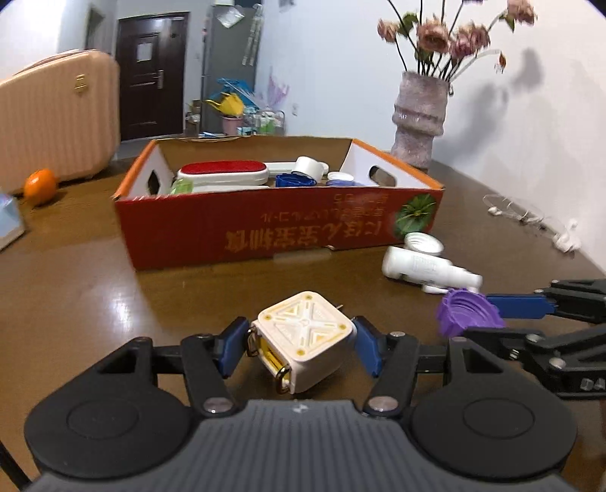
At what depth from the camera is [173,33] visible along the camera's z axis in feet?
9.914

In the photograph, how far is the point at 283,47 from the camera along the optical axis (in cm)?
180.8

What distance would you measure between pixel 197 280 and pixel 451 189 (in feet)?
1.782

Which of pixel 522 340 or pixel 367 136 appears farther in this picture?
pixel 367 136

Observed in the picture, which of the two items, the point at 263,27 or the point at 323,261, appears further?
the point at 263,27

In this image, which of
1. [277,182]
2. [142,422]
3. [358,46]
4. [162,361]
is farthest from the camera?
[358,46]

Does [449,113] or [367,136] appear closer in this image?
[449,113]

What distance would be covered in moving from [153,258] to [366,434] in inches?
8.63

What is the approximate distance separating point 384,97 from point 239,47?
218.6 cm

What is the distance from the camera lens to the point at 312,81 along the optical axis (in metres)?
1.507

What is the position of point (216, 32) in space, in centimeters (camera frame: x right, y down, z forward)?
(-85.4, -221.5, 209.8)

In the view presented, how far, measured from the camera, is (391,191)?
0.261m

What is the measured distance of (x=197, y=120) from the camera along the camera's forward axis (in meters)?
3.150

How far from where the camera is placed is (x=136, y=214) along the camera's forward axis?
0.614 ft

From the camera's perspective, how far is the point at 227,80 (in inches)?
94.35

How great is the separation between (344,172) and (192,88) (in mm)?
4452

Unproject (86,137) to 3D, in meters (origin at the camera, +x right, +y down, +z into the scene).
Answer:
(-0.361, -0.195, 0.344)

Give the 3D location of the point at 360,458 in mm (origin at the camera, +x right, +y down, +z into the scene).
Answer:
(11, 38, 42)

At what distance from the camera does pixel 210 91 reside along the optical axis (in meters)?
2.458

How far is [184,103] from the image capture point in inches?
149.73

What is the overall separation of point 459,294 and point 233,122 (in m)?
2.583

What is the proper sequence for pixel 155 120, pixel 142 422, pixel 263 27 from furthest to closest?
pixel 155 120
pixel 263 27
pixel 142 422

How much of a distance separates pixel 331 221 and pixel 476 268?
186 mm
